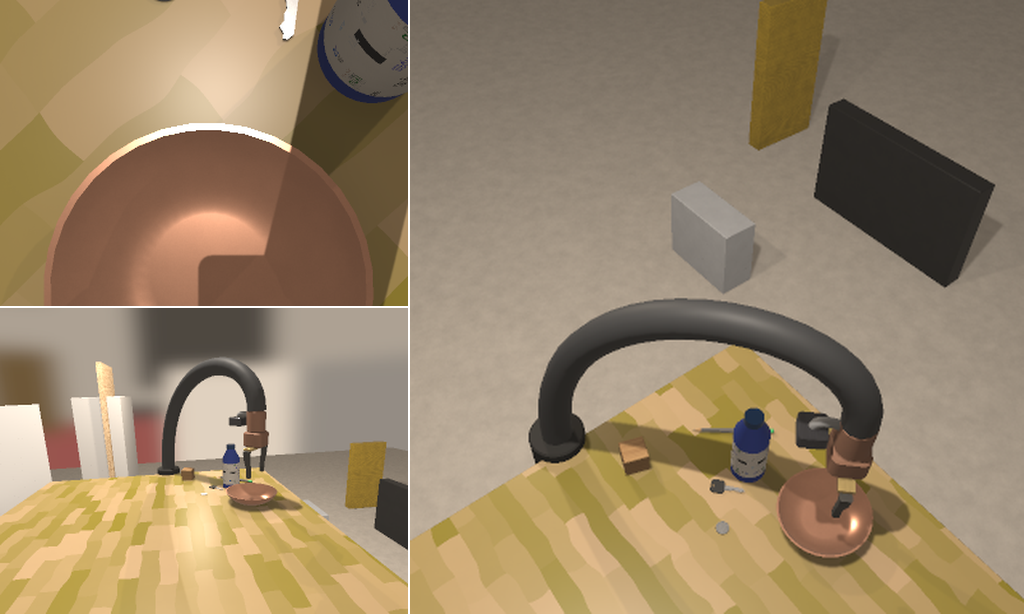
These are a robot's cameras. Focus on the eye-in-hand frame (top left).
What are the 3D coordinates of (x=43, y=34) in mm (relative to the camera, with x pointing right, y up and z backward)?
(-83, 61, -221)

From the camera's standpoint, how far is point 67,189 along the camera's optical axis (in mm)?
214

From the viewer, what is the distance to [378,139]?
0.206 metres

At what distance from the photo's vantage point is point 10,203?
215 mm

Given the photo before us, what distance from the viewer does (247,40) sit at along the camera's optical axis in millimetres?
214

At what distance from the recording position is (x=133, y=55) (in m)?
0.217

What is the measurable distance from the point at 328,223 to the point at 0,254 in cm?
16.5

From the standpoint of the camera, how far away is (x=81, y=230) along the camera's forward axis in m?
0.189

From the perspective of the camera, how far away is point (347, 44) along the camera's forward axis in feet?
0.551

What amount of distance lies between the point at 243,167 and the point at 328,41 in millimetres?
70

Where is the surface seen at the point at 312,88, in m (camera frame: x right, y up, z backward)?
(0.056, 0.033, -0.210)

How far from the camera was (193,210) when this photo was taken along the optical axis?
20.5cm

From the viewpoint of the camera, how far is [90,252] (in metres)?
0.194

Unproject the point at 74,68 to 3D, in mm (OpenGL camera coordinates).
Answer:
(-67, 43, -218)
